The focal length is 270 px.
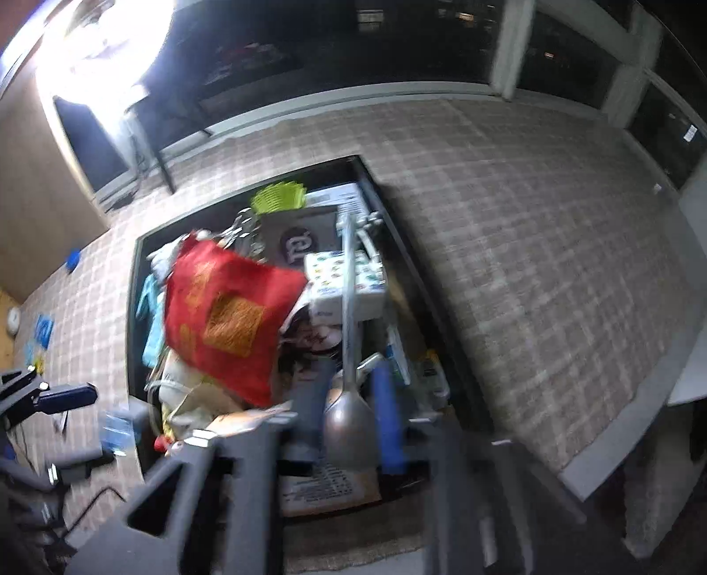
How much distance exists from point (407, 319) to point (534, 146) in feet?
1.568

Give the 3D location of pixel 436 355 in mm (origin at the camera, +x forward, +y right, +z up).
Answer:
(236, 75, -55)

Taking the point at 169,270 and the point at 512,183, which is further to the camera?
the point at 512,183

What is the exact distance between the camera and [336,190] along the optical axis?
12.37 inches

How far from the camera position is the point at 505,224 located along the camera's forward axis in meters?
0.318

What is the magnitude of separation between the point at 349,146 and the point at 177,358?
38.4 centimetres

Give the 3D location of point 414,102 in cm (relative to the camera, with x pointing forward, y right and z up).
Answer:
(46.6, 13.1, 41.1)

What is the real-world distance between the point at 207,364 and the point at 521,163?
0.534 meters

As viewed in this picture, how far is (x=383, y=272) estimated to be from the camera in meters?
0.221

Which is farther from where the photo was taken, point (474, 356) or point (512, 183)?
point (512, 183)

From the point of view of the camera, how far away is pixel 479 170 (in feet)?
1.196

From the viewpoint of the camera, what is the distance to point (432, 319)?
0.222 meters

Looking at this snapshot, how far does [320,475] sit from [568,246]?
0.413 meters

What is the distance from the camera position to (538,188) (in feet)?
1.149

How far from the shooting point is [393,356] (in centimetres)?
20.1

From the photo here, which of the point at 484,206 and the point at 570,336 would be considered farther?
the point at 484,206

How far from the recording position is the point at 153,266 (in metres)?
0.271

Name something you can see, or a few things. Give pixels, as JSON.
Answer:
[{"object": "small blue lid", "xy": [73, 259]}, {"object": "blue packet", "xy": [44, 330]}, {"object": "metal spoon", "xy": [349, 336]}]
